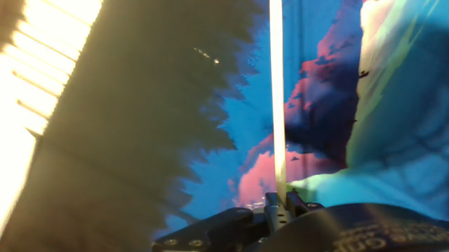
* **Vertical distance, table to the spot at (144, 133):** 0 millimeters
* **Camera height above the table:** 534 millimeters
